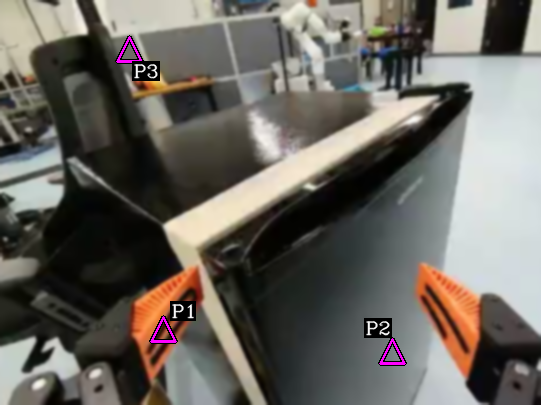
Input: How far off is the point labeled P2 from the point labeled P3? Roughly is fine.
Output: Approx. 3.20 meters
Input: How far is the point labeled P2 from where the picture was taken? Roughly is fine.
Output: Approx. 0.41 meters
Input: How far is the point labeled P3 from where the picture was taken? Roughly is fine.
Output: Approx. 2.75 meters
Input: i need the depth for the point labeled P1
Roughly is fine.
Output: Approx. 0.14 meters
